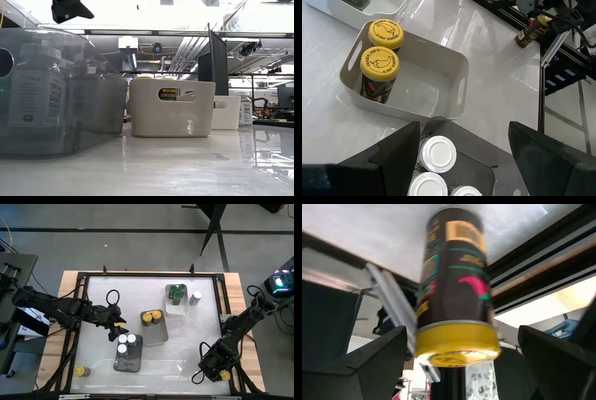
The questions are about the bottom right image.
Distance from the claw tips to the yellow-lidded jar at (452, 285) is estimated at 3.1 cm.
